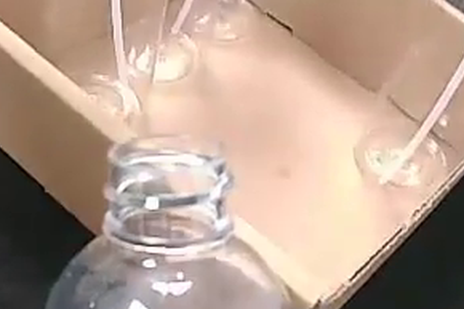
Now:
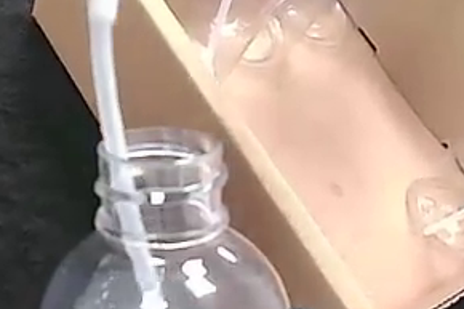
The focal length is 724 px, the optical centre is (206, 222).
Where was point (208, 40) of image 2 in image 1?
[120, 77]
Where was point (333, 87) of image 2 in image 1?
[258, 77]
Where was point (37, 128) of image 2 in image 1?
out of view
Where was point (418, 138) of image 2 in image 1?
[353, 97]
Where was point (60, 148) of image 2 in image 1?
[11, 217]
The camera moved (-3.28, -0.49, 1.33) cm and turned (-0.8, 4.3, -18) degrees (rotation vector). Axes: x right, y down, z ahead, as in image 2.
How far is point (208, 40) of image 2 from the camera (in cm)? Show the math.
Match in image 1: (120, 77)
Lens distortion: small
With the camera's turn undone = (120, 77) rotated by (0.8, -4.3, 18) degrees = (116, 37)
Shift in x = 116 − 208 = -92 px
Pixels from centre = 116 − 206 = -90 px
Depth = (focal length × move right − pixels from centre × move ahead) / shift = (724 × (-3.28) − (-90) × 1.33) / (-92) = (-2374.72 − (-119.7)) / (-92) = -2255.02 / (-92) = 24.5 cm
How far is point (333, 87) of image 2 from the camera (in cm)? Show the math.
Match in image 1: (258, 77)
Lens distortion: small
With the camera's turn undone = (258, 77) rotated by (0.8, -4.3, 18) degrees = (248, 82)
Shift in x = 248 − 333 = -85 px
Pixels from centre = 248 − 206 = 42 px
Depth = (focal length × move right − pixels from centre × move ahead) / shift = (724 × (-3.28) − 42 × 1.33) / (-85) = (-2374.72 − 55.86) / (-85) = -2430.58 / (-85) = 28.6 cm
